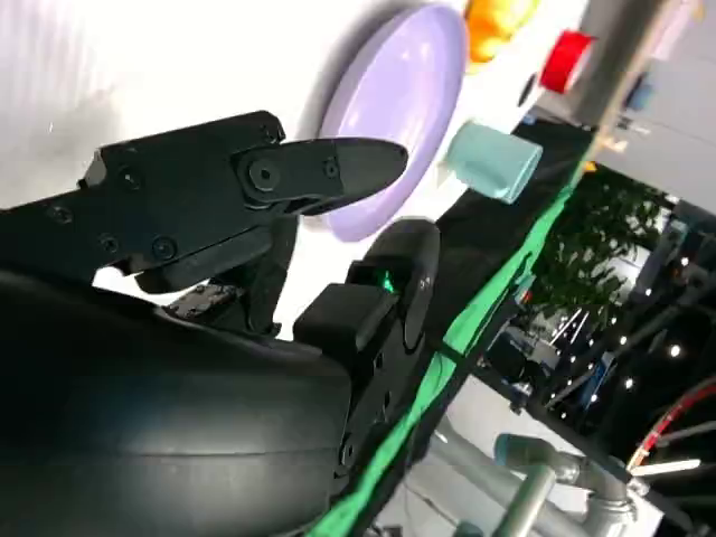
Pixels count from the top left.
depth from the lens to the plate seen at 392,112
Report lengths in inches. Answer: 14.7 inches
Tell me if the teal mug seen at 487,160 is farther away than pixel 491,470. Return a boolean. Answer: False
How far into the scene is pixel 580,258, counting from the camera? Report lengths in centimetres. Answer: 401.3 centimetres
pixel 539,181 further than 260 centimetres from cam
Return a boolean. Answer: False
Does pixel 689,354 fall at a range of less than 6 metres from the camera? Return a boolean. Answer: True
